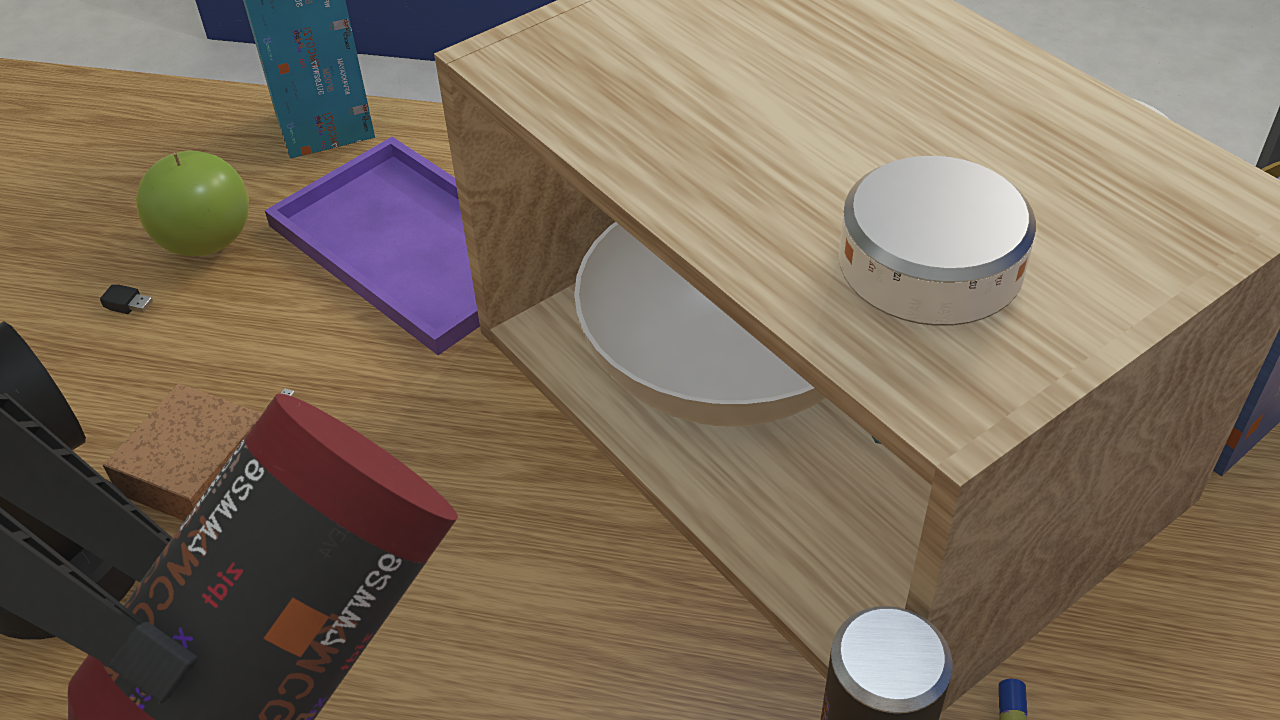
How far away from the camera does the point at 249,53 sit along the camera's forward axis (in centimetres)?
243.4

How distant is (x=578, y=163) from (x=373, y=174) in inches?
15.73

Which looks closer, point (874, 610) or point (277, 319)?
point (874, 610)

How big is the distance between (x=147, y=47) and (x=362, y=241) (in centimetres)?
172.9

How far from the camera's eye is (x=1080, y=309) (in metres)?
0.586

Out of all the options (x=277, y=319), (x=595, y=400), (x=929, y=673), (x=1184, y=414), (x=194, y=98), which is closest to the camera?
(x=929, y=673)

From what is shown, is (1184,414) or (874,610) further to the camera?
(1184,414)

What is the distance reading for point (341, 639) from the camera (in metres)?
0.360

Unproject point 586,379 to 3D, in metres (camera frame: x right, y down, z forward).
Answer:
(-0.035, 0.013, 0.854)

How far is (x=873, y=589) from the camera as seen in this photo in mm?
738

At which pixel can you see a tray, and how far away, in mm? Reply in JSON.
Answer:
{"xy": [390, 239], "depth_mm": 970}

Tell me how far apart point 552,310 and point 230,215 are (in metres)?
0.246

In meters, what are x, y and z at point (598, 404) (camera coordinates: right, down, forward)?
(-0.027, 0.029, 0.839)

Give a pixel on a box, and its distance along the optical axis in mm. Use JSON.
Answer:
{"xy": [179, 450], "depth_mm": 799}

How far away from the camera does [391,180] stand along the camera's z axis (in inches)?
40.05

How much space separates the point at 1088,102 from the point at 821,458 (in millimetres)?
260

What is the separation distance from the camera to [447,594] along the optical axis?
0.759 m

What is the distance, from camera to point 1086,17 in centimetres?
243.6

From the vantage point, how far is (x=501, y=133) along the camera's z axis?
790mm
